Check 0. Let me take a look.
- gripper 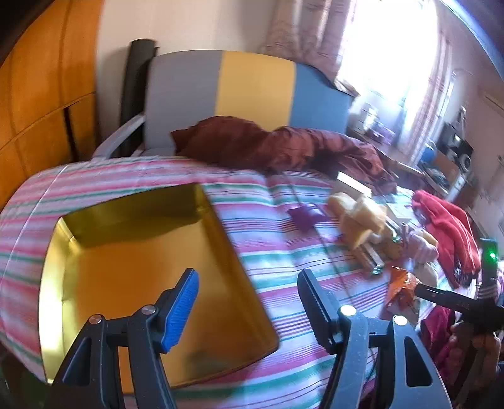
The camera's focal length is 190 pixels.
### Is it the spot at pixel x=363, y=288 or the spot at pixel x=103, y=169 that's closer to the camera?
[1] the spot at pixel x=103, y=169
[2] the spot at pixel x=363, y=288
2

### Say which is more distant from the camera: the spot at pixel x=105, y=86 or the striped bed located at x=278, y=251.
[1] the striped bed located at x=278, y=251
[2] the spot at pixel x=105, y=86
2

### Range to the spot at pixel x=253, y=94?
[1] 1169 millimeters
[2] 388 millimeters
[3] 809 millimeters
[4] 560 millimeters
3

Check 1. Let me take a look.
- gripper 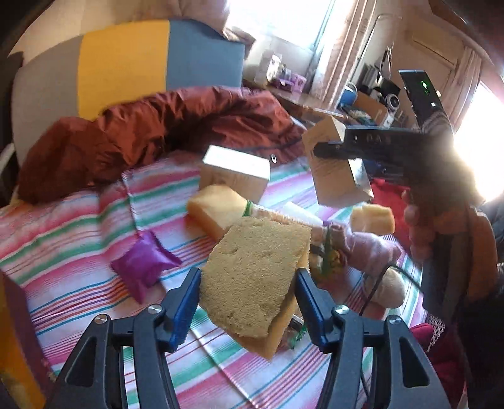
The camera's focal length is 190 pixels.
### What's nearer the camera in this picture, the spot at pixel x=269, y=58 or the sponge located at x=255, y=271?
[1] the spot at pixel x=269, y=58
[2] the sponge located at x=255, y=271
2

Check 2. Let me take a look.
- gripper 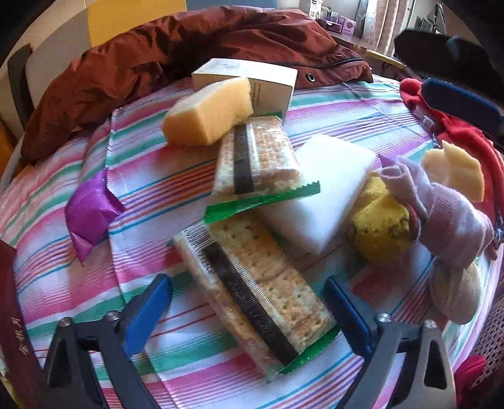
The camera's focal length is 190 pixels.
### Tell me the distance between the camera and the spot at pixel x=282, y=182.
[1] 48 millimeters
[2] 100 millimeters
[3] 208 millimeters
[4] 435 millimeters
2

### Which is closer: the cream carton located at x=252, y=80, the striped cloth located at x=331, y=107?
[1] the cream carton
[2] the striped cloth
1

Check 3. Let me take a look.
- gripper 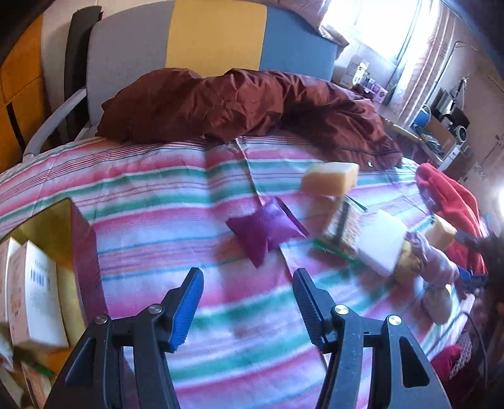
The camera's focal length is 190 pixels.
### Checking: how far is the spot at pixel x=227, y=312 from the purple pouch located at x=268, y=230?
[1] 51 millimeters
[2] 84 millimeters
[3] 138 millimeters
2

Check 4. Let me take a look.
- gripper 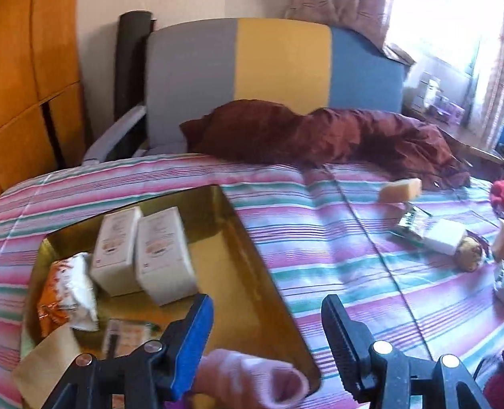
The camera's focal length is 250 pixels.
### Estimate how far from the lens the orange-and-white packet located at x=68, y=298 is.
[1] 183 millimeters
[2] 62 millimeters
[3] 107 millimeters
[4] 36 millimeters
1

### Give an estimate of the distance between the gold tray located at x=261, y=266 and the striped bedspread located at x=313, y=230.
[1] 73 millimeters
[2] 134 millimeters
2

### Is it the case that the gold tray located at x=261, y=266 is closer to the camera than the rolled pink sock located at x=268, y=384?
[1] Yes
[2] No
2

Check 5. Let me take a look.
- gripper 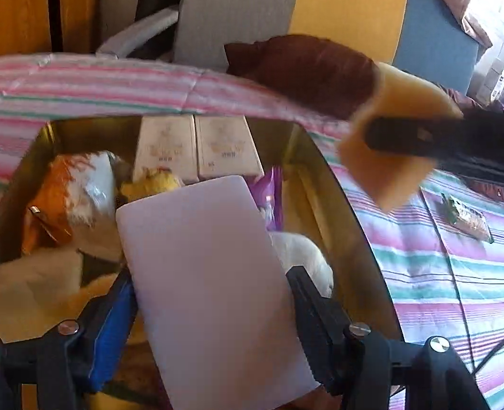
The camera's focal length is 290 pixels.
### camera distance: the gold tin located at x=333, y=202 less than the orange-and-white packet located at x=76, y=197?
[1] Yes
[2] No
2

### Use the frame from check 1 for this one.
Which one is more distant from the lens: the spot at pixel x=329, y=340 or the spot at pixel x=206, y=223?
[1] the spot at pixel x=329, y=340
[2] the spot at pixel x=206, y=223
2

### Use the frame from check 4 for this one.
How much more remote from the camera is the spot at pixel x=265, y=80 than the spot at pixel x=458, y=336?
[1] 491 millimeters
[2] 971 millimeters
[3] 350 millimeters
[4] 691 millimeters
4

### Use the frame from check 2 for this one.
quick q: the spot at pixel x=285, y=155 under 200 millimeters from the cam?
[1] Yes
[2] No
1

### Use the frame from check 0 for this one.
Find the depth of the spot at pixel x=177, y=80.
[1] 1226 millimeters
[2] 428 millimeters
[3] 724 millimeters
3

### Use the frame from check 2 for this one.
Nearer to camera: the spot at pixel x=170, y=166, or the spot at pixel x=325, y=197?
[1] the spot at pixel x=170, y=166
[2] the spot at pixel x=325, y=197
2

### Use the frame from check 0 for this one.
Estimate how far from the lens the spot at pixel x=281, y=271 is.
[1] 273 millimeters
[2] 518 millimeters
1

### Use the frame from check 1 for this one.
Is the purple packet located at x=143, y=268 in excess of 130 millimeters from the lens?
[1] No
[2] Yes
2

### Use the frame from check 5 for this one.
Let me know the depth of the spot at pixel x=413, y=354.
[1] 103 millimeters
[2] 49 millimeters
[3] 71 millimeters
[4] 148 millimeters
3

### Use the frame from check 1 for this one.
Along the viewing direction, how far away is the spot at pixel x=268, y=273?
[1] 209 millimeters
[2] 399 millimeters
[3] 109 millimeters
3

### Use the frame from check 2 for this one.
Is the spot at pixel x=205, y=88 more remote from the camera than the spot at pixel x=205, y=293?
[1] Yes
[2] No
1

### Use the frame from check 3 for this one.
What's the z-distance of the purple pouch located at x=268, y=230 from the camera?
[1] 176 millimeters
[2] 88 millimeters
1

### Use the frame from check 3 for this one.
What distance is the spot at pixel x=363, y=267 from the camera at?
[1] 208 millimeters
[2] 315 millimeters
1

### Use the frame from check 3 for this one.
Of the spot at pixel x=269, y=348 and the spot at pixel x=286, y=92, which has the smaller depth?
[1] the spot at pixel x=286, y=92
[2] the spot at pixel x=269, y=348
2

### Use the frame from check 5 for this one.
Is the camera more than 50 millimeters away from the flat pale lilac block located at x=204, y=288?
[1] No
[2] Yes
2

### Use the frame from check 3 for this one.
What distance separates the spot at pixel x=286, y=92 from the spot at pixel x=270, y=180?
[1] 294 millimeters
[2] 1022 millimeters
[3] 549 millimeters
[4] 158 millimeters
4

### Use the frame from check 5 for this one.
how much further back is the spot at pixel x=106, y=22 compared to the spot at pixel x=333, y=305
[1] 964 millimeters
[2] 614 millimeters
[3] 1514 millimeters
1

